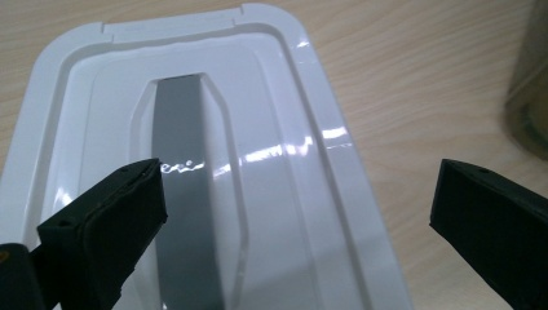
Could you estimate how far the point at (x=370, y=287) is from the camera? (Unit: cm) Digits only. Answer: 12.6
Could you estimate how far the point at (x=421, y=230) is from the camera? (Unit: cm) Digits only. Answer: 13.8
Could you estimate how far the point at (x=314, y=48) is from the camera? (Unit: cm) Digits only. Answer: 18.8
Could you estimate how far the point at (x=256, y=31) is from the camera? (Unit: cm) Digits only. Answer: 19.7
